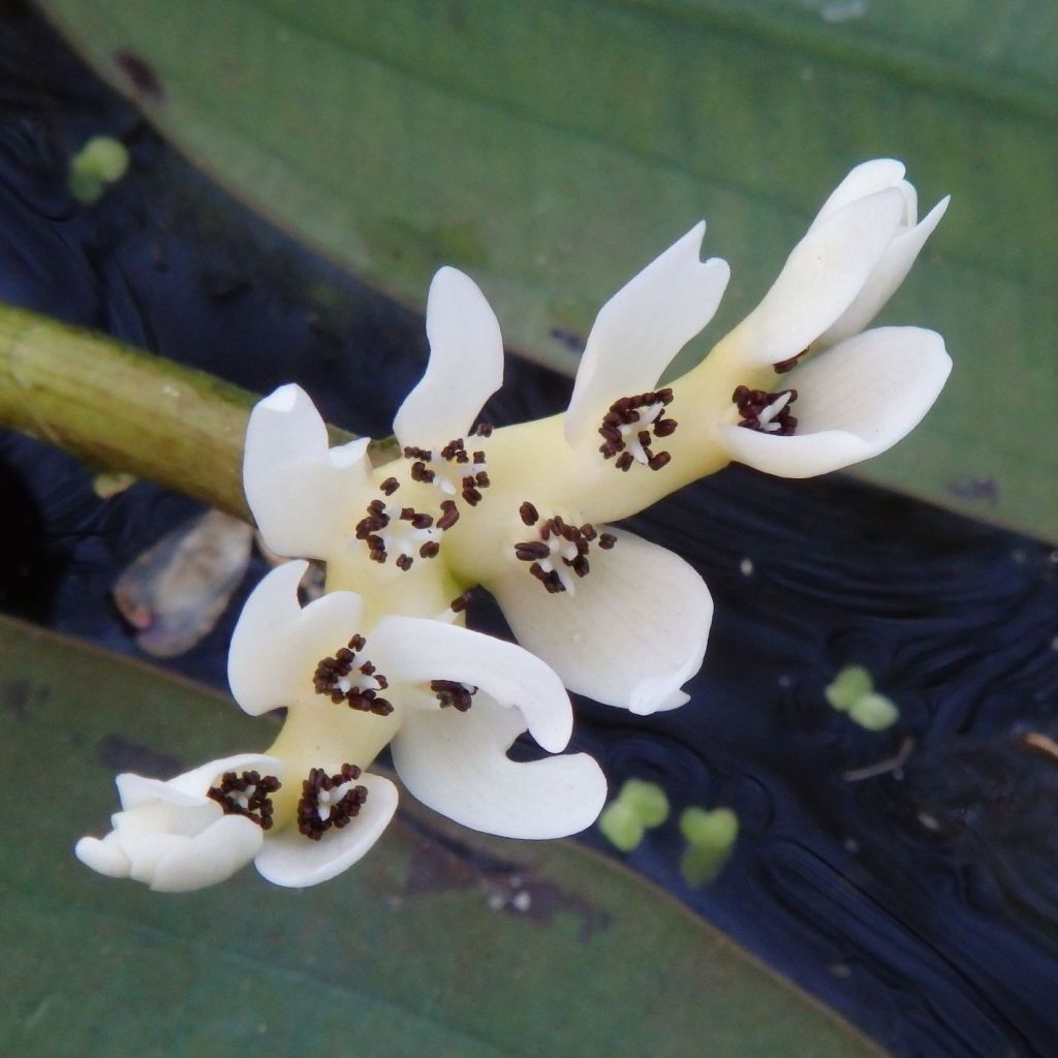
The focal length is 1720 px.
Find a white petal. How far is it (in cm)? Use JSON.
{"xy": [851, 403], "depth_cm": 9.2}
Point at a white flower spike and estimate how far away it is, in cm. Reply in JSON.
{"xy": [616, 445], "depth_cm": 9.1}
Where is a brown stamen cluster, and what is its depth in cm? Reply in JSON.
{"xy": [558, 547], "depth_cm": 9.3}
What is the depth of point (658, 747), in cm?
12.9
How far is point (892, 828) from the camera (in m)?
0.129
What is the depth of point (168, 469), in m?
0.105
